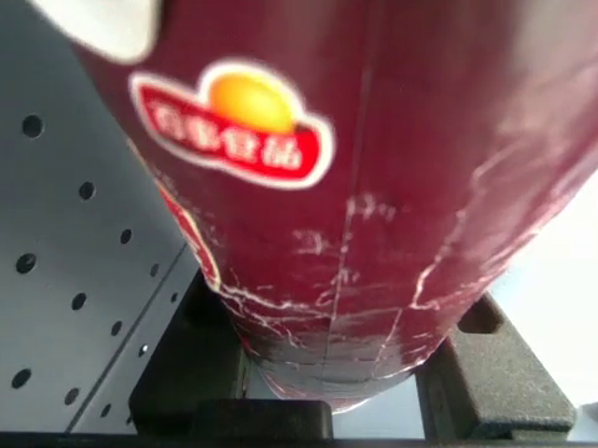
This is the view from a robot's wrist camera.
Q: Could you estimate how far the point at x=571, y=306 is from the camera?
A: Around 22.9 centimeters
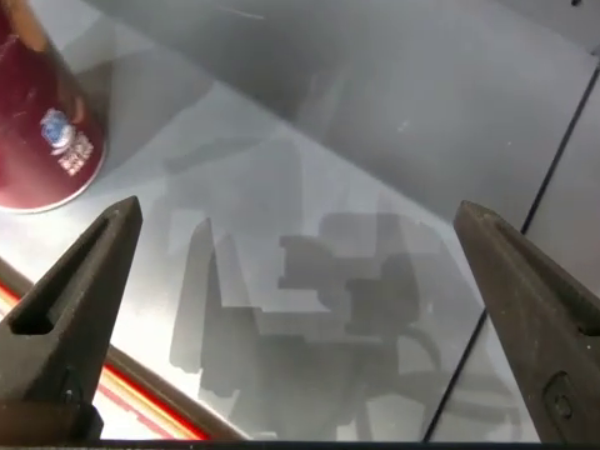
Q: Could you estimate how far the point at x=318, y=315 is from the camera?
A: Around 18.7 centimeters
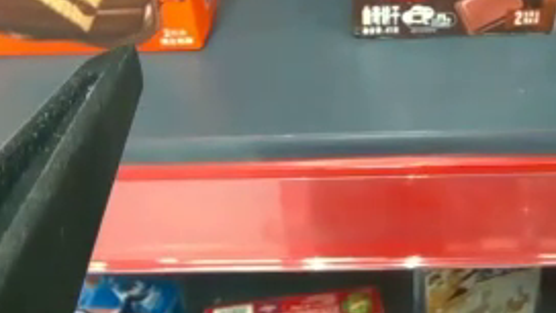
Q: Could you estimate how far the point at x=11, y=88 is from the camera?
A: Around 29.6 centimeters
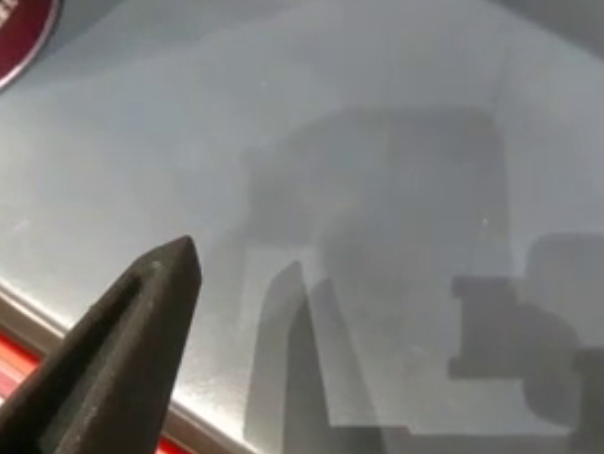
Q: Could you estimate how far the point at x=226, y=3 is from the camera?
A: Around 20.8 centimeters
